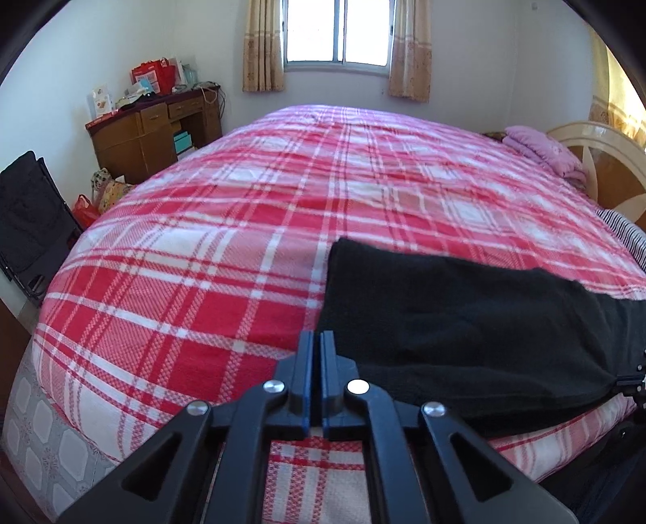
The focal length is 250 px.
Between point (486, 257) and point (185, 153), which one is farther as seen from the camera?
point (185, 153)

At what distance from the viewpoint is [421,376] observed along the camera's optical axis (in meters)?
0.12

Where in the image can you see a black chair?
(28, 218)

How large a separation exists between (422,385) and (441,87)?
2495 mm

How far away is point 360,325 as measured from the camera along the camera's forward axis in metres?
0.14

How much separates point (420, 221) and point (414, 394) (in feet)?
0.69

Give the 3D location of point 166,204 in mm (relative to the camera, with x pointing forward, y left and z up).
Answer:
(245, 174, 83)

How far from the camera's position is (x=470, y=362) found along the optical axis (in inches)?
4.97

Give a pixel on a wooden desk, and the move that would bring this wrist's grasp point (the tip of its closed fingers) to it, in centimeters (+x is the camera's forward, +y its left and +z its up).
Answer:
(154, 129), offset (101.8, 105.2, 98.6)

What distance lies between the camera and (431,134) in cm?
75.4

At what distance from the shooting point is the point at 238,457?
0.05 metres

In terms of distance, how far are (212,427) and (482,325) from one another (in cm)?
17.1

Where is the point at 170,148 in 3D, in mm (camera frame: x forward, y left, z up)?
(1371, 1027, 906)

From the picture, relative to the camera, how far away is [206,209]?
234 millimetres

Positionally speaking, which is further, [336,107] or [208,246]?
[336,107]

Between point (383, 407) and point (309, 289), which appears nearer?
point (383, 407)

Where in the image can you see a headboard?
(606, 161)

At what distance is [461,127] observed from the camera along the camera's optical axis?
172.9cm

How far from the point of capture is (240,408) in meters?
0.06

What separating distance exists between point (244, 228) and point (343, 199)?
0.419 feet
